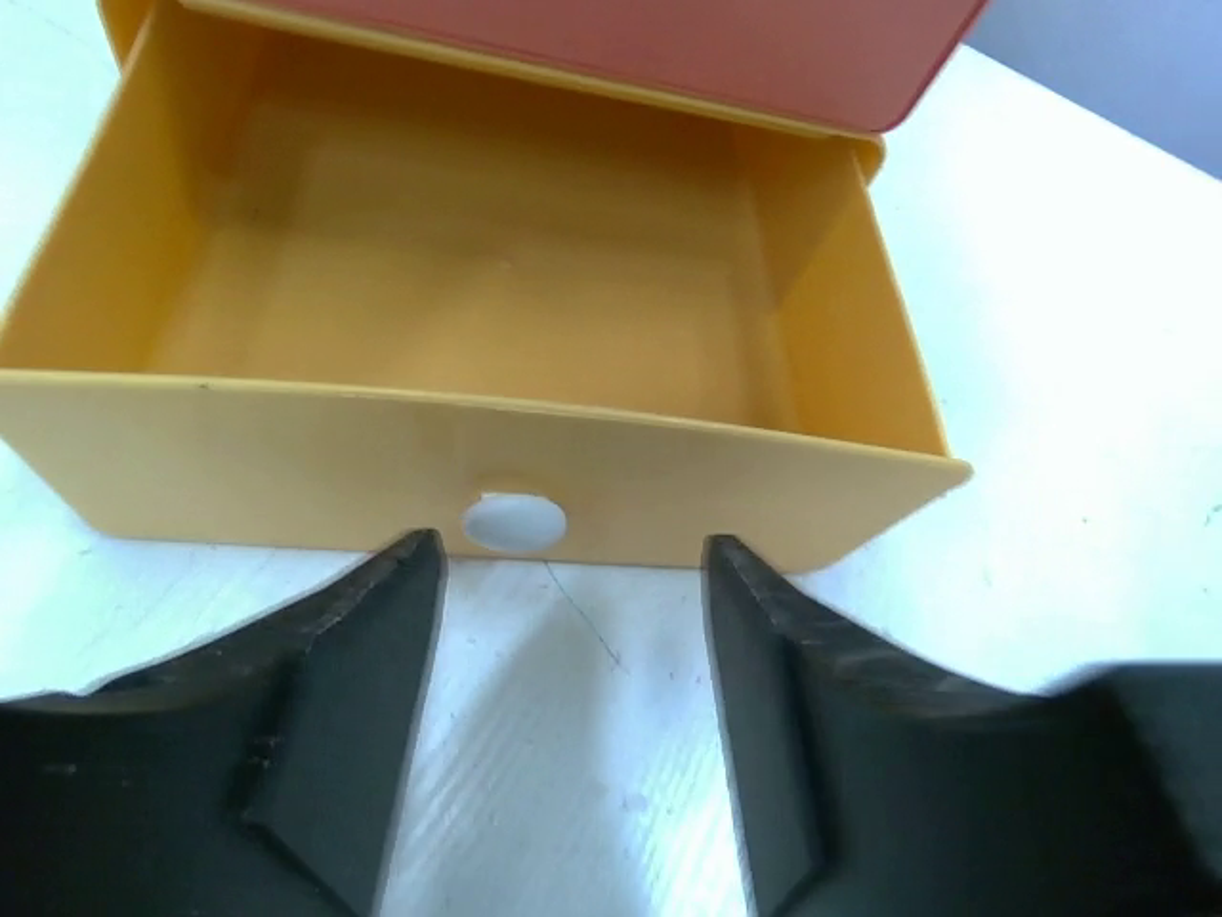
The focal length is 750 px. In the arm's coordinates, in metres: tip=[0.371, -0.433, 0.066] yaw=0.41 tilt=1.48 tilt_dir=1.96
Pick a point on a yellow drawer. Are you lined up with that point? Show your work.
Yellow drawer: pixel (346, 291)
Spot straight below the gripper: (536, 623)
Offset right in the picture ~ -0.061 m
Offset up in the picture ~ 0.092 m
Picture right, in the arm's axes = (cos(yaw), sin(yaw)) = (cos(0.41), sin(0.41)) = (0.917, 0.399)
Picture up, in the arm's axes = (-sin(yaw), cos(yaw)) = (-0.399, 0.917)
Move = offset right * picture right + offset up * picture up = -0.061 * (0.917, 0.399) + 0.092 * (-0.399, 0.917) = (-0.093, 0.060) m
New position = tip + move = (0.371, -0.433) + (-0.093, 0.060) = (0.278, -0.373) m
Length of the move = sqrt((-0.093)**2 + 0.060**2) = 0.111 m
Lined up (within 0.02 m)? 0.111 >= 0.02, so no
